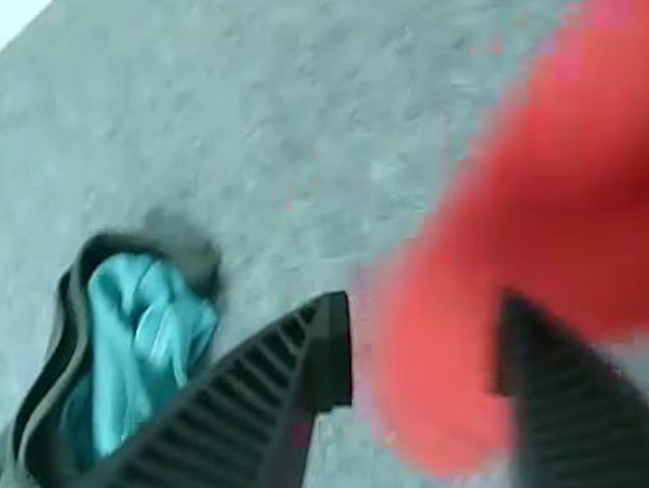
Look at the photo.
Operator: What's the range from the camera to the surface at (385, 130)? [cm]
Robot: Seen from the camera, the surface at (385, 130) lies at a depth of 32.6 cm.
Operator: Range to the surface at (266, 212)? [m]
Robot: The camera sees the surface at (266, 212) at a depth of 0.353 m.
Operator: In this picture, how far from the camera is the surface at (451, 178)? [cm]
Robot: The surface at (451, 178) has a depth from the camera of 31.2 cm.
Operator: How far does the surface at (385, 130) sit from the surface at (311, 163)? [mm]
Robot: The distance of the surface at (311, 163) from the surface at (385, 130) is about 40 mm.
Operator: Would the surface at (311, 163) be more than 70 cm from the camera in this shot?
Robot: Nope.
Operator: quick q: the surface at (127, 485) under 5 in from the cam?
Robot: Yep.
